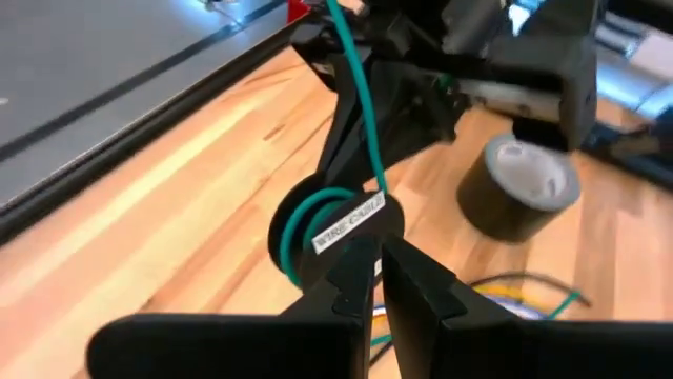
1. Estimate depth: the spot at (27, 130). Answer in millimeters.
Somewhere near 1413 millimeters.
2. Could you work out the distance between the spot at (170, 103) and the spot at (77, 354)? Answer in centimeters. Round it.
Just about 28 centimeters.
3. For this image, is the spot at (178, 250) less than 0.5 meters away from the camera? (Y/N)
Y
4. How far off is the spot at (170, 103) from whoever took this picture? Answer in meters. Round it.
Roughly 0.42 meters from the viewpoint.
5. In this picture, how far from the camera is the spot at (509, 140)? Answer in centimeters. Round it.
39 centimeters or so.
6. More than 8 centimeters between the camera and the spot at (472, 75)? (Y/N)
Y
